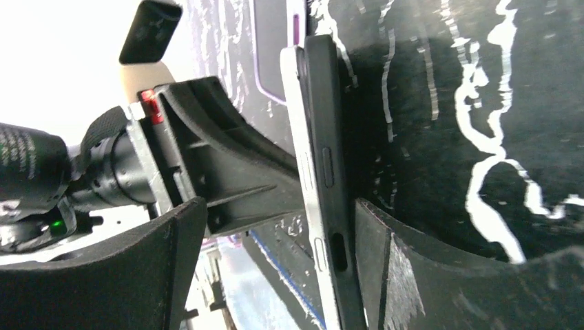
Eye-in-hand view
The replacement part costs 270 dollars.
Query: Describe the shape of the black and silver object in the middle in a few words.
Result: Long, thin and straight-edged
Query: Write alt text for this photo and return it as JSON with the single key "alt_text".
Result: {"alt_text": "Wide-angle close-up of dark gripper fingers near a long, thin black and silver object, with a dark patterned fabric covered in pale dots and wavy lines around it."}
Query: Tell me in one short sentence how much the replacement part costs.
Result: The replacement part costs 270 dollars.
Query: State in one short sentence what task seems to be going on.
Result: A gripper seems to be grasping or handling a long, thin black and silver object.
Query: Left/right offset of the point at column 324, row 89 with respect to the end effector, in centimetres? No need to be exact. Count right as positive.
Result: +2
